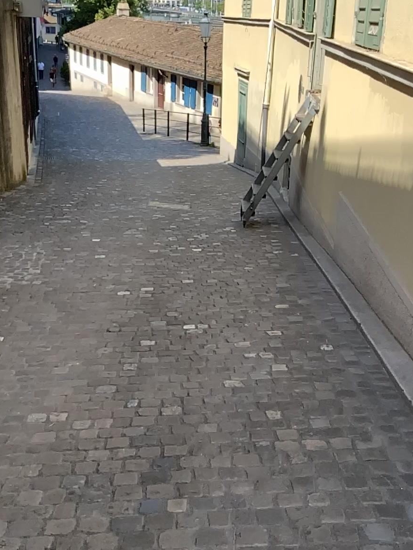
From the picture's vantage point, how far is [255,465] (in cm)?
291

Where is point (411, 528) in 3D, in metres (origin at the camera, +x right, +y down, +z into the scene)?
(0.67, 0.83, 2.43)

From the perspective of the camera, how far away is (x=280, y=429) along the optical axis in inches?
127

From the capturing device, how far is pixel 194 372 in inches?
154

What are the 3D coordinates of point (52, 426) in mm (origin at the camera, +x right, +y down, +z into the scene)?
(-671, 659, 3312)

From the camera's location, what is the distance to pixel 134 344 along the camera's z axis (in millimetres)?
4381

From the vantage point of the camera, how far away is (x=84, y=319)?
486 cm

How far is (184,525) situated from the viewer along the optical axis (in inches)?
98.4

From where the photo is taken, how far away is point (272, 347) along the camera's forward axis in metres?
4.30

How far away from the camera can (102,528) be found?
2494mm

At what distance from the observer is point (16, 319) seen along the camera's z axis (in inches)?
192
